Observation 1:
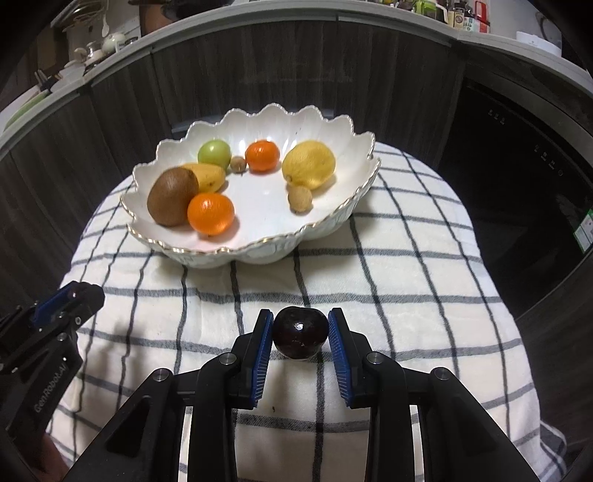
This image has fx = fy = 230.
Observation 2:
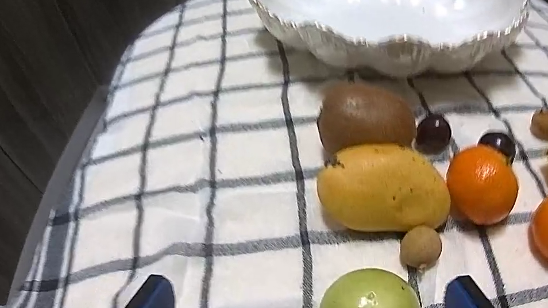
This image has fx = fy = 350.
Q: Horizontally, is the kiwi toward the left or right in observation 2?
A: Right.
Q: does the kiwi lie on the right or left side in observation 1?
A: Left.
